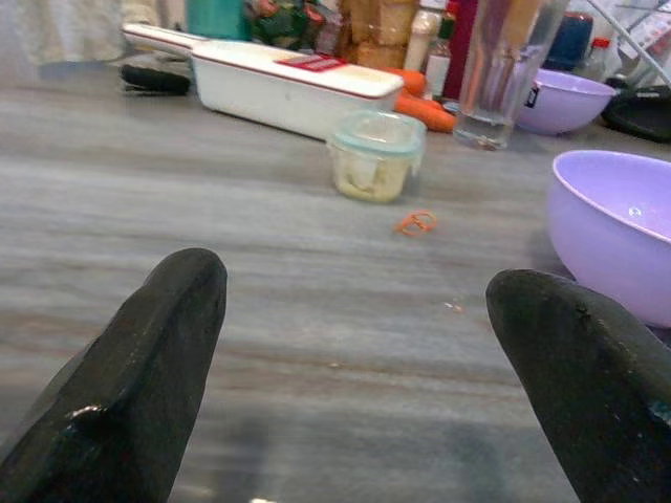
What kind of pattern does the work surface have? Streaky, wood-like grain
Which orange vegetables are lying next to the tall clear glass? Carrots
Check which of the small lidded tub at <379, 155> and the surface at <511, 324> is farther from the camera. the small lidded tub at <379, 155>
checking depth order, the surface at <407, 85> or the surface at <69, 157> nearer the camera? the surface at <69, 157>
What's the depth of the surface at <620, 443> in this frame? 6.2 cm
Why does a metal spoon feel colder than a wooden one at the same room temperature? Metal conducts heat away from your hand faster than wood does.
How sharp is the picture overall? It is rather soft and grainy, with fine details blurred.
